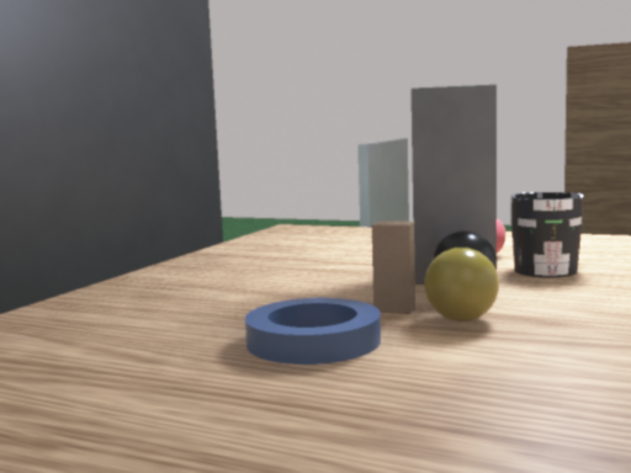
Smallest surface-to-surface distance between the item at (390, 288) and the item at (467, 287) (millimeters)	17
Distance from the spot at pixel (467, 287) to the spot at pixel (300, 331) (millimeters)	159
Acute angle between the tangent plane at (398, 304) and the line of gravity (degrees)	0
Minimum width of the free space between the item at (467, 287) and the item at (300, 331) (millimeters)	54
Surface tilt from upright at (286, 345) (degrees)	0
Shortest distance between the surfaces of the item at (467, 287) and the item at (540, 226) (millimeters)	159
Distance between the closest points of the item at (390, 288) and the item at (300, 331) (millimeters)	46
